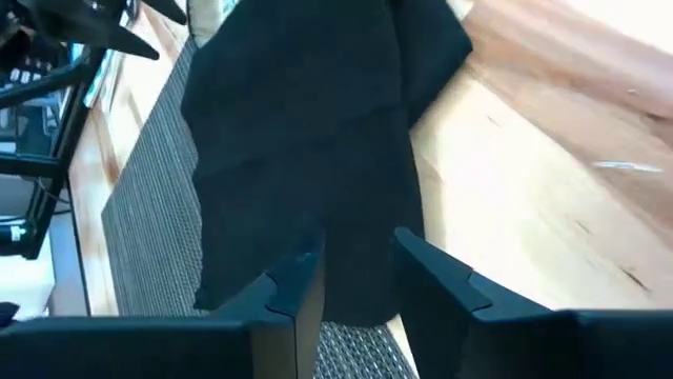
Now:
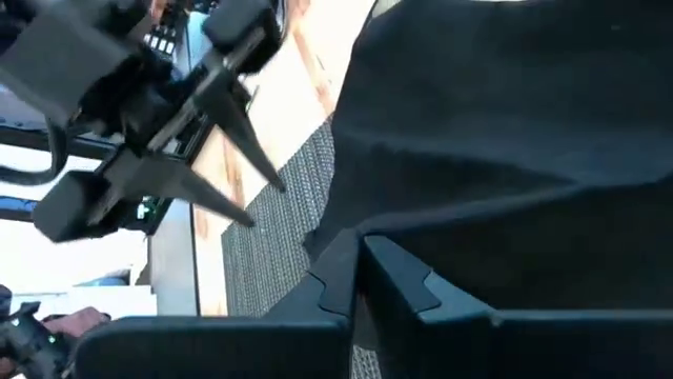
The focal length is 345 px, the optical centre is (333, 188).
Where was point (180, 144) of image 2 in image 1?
[52, 147]
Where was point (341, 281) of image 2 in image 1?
on the gripper
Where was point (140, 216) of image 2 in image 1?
[15, 238]
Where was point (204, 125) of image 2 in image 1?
[75, 120]
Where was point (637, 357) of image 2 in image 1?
on the gripper
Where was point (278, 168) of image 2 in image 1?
[142, 127]
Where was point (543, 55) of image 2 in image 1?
out of view
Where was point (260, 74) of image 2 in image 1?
[121, 54]
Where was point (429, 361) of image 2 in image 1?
on the gripper
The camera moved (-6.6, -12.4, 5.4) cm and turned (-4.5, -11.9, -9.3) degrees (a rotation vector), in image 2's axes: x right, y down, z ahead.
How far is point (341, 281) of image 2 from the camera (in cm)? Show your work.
Match in image 1: it moves with the camera, so can't triangulate
Estimated depth ≈ 7.1 cm
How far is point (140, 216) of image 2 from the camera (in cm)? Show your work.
Match in image 1: (15, 238)
Lens distortion: small
Without the rotation = (15, 238) rotated by (4.5, 11.9, 9.3) degrees = (127, 166)
Parallax in y = 166 − 216 = -50 px
Pixels from centre = 166 − 188 = -22 px
Depth = (focal length × move down − pixels from centre × move ahead) / parallax = (345 × (-12.4) − (-22) × 5.4) / (-50) = (-4278 − (-118.8)) / (-50) = -4159.2 / (-50) = 83.2 cm
